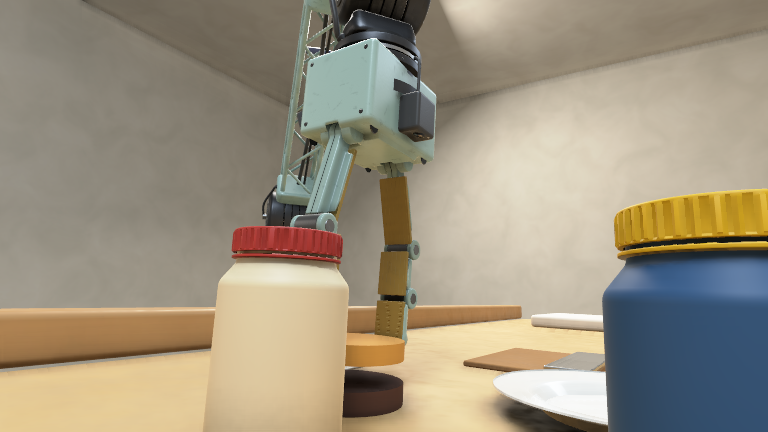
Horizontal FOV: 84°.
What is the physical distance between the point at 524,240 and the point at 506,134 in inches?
46.47

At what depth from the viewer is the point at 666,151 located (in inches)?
151.00

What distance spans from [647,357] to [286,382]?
167 millimetres

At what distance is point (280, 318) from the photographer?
0.755 ft

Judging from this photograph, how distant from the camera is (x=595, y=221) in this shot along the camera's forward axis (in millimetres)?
4057

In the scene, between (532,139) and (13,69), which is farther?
(532,139)

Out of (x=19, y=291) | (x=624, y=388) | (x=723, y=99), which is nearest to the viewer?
(x=624, y=388)

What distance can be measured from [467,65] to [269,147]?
2.480 meters

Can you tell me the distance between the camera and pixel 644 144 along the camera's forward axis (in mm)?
3940

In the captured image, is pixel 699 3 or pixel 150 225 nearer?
pixel 699 3

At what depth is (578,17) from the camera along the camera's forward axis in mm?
3536

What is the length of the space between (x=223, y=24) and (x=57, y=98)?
145.0 cm

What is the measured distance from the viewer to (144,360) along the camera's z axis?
0.535 m

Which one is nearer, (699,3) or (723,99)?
(699,3)

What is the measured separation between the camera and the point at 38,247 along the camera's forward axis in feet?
10.571

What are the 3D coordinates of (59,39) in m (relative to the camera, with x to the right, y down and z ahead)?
(-2.580, -1.403, 3.421)

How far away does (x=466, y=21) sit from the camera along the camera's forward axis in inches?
143.53

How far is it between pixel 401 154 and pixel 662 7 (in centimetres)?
399.7

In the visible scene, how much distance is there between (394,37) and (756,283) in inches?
13.52

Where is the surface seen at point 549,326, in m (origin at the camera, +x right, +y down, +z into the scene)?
(0.547, 0.366, 1.424)

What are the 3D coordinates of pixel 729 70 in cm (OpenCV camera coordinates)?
(295.5, -124.4, 368.1)

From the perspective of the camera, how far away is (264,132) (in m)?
5.143

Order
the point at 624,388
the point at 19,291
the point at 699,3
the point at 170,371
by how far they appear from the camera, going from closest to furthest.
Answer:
1. the point at 624,388
2. the point at 170,371
3. the point at 19,291
4. the point at 699,3
